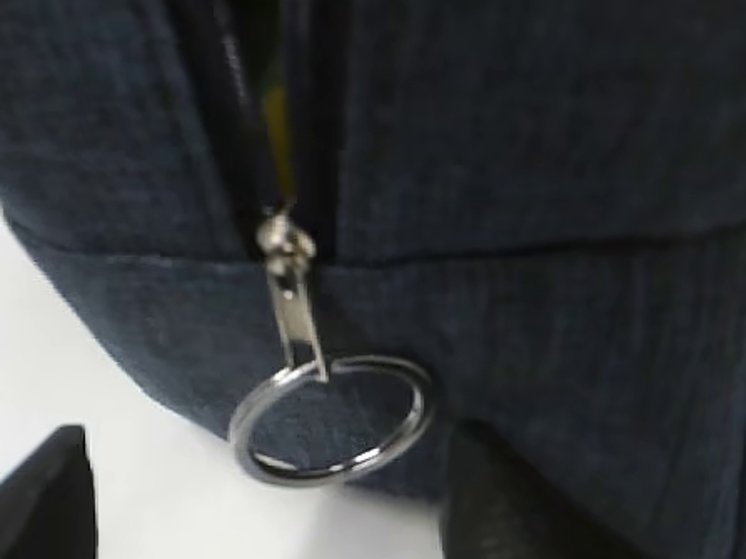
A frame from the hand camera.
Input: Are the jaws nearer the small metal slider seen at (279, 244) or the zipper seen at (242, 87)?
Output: small metal slider
